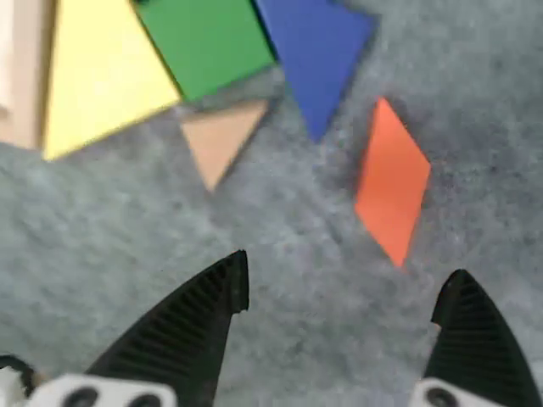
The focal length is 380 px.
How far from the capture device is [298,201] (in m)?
0.176

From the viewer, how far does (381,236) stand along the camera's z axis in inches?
6.70

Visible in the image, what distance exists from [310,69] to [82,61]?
85mm

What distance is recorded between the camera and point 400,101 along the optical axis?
153 mm

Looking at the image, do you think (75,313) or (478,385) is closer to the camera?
(478,385)

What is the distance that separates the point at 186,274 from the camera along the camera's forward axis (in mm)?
200

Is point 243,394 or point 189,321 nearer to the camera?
point 189,321

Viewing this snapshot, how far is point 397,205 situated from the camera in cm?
16.3

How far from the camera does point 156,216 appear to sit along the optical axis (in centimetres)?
18.4

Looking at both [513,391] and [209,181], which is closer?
[513,391]

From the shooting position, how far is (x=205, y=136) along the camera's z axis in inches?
6.11

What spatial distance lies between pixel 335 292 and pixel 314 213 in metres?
0.049

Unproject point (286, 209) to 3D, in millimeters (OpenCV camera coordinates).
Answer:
(3, 3, 179)

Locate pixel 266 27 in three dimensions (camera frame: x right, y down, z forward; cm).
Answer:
(-0.5, -6.3, 13.7)

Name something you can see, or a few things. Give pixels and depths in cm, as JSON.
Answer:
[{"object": "orange parallelogram", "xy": [393, 180], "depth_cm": 15.8}, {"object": "tan triangle", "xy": [219, 140], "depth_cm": 15.6}]

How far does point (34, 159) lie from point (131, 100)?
6.1 cm

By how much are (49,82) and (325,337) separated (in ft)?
0.596

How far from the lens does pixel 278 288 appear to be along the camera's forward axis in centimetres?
20.1
